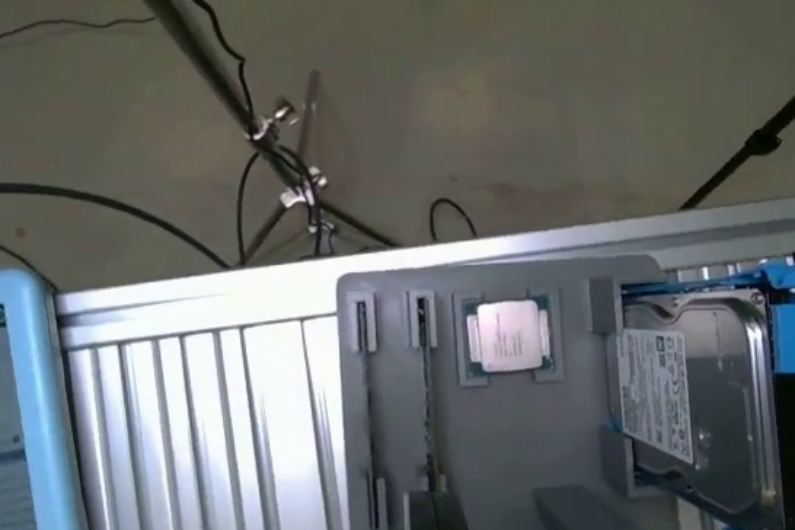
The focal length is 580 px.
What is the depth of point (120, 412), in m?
0.367
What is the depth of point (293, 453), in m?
0.369
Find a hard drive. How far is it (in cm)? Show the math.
Location: (733, 441)
Opposite edges: (706, 291), (729, 525)
Span in the image = √((729 - 706)² + (525 - 291)²) = 235 px
Real span ≈ 10.0 cm
Distance = focal length × real span / span in the image = 580 × 10.0 / 235 = 24.7 cm
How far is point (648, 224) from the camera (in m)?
0.377
